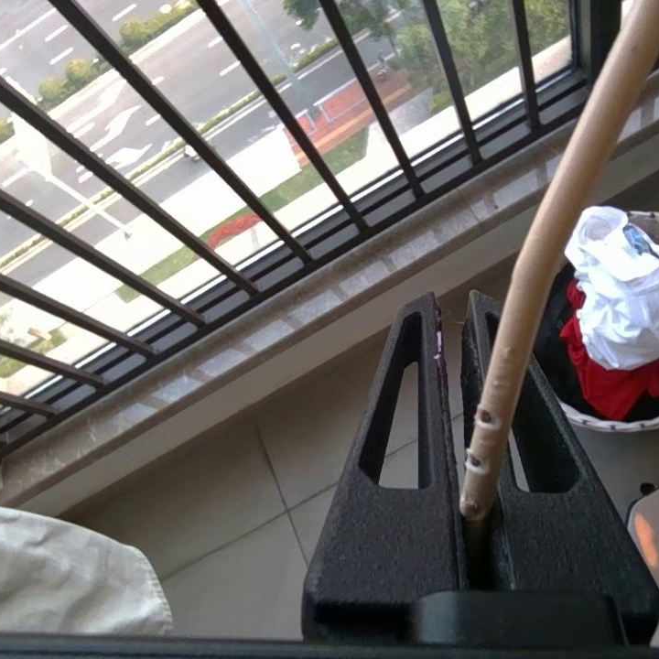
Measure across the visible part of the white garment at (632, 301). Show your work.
Real size ≈ 26.2 cm
Endpoints: (606, 207), (650, 362)
Size in the image = √((650 − 606)² + (362 − 207)²) = 161 px
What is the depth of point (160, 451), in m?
1.44
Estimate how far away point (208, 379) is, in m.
1.25
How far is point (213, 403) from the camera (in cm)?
135.0
